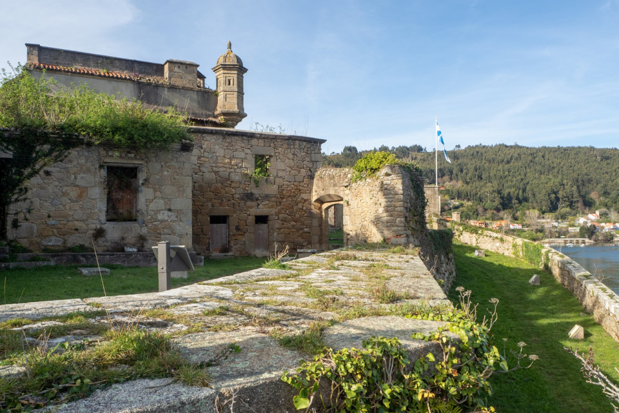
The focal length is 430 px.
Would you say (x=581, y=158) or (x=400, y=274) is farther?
(x=581, y=158)

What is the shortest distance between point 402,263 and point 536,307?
7186 mm

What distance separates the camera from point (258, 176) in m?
15.4

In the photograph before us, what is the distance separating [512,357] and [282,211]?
9852 mm

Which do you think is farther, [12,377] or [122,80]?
[122,80]

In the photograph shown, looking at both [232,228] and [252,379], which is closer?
[252,379]

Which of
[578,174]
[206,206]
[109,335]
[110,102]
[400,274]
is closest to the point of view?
[109,335]

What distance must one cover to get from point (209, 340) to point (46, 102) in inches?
416

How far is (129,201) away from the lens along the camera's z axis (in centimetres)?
1086

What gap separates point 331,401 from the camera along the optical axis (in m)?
2.23

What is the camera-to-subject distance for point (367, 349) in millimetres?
2461

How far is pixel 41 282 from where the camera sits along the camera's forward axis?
750 cm

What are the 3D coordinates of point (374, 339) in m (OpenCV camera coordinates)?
(0.39, 0.79, 2.60)

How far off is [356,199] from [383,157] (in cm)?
155

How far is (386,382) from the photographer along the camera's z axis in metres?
2.38

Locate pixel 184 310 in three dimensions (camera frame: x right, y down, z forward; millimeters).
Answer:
(-1006, 839, 3496)

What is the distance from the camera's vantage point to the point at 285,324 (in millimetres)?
3105

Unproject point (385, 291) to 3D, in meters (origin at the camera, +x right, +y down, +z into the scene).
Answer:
(0.76, 0.85, 4.33)

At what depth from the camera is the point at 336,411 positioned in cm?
221

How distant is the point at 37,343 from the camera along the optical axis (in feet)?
8.25

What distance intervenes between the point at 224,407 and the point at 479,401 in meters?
1.57

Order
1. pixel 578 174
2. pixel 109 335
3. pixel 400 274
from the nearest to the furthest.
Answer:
pixel 109 335
pixel 400 274
pixel 578 174

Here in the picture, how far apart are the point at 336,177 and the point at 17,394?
1279 centimetres
